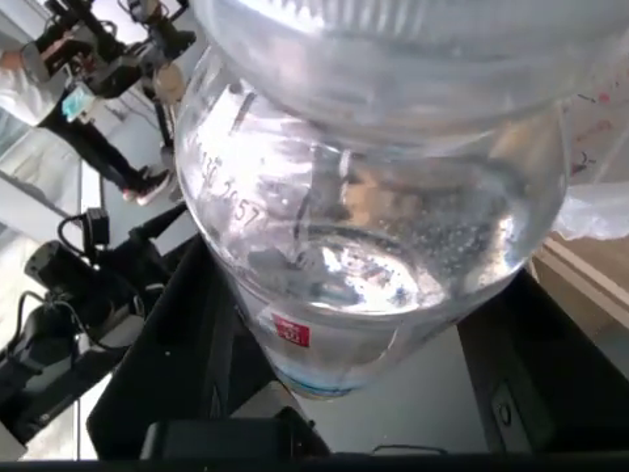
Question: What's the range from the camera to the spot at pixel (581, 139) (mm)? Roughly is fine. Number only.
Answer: 569

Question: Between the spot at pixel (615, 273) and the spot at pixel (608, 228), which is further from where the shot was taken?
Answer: spot at pixel (615, 273)

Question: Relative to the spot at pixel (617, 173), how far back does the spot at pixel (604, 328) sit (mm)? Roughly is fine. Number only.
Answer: 398

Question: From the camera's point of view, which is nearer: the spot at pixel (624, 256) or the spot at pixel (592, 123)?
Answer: spot at pixel (624, 256)

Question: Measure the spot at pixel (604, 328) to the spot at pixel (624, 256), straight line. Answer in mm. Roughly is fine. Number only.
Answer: 554

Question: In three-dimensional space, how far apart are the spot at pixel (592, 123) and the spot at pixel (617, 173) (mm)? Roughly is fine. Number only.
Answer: 84

